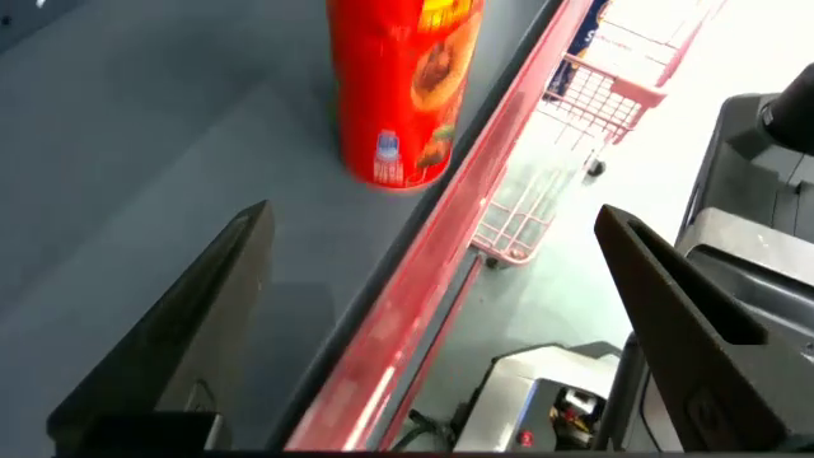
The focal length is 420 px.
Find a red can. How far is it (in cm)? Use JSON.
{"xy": [402, 40], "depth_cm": 15.9}
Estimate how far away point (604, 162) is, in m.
1.490
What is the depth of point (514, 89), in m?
0.281
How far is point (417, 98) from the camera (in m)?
0.183
